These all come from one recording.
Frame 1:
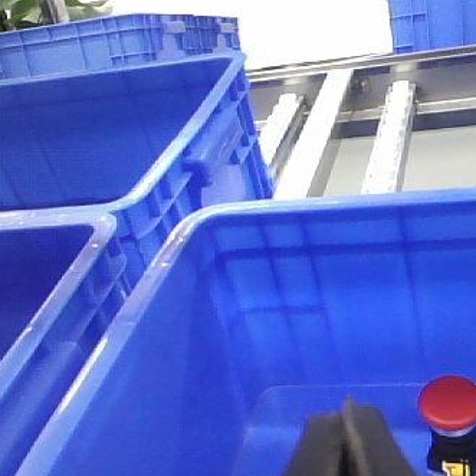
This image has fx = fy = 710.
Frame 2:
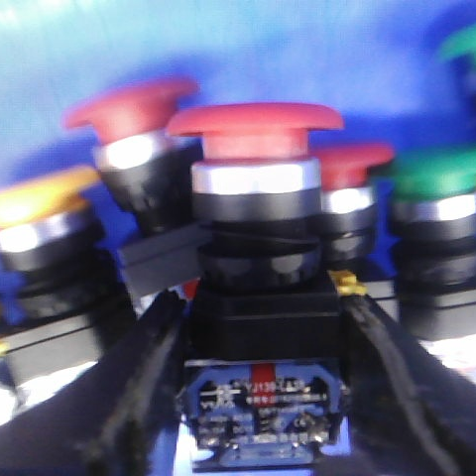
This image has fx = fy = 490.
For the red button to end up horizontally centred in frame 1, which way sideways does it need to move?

left

